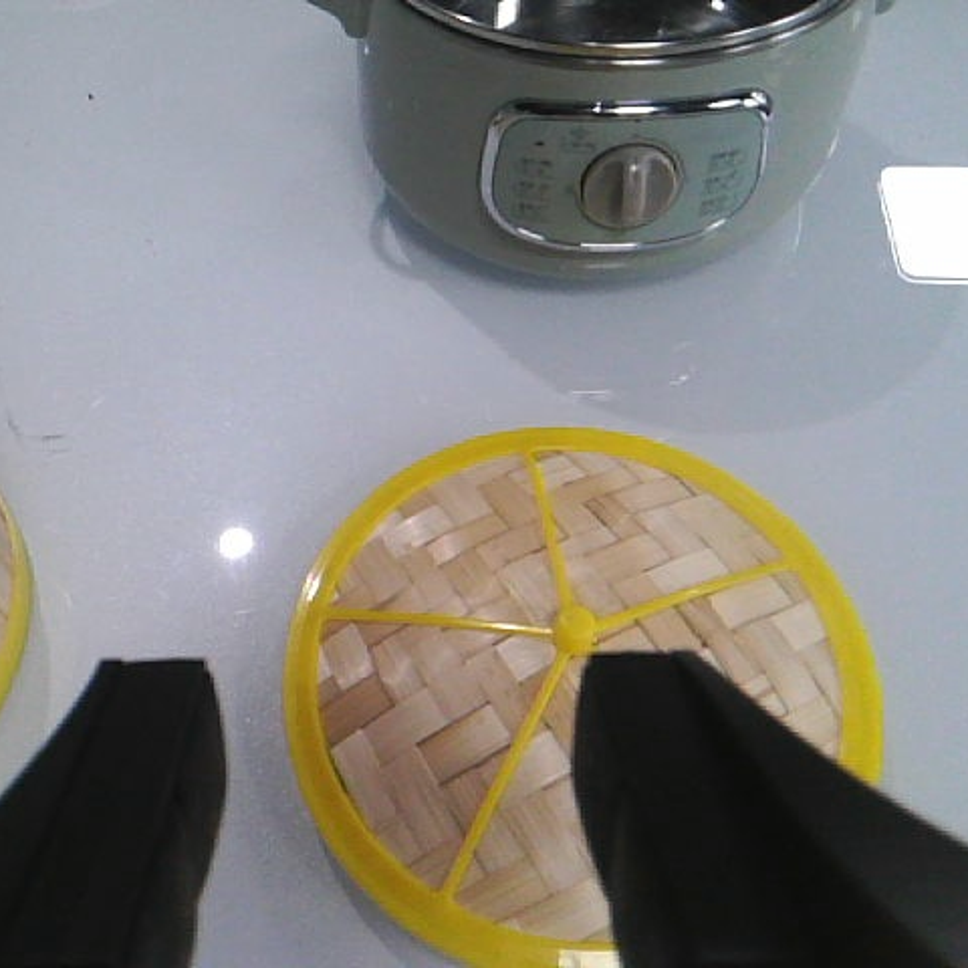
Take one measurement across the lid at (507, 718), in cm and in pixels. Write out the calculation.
Real size ≈ 22.2 cm
Edges: (331, 845), (784, 519)
Size in the image = √((784 − 331)² + (845 − 519)²) = 558 px
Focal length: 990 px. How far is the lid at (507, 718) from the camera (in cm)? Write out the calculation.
Distance = focal length × real size / size in the image = 990 × 22.2 / 558 = 39.4 cm
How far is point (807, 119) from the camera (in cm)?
44.0
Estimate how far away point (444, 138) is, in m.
0.452
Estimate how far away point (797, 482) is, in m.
0.443
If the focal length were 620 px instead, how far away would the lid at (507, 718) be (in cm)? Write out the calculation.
Distance = focal length × real size / size in the image = 620 × 22.2 / 558 = 24.7 cm
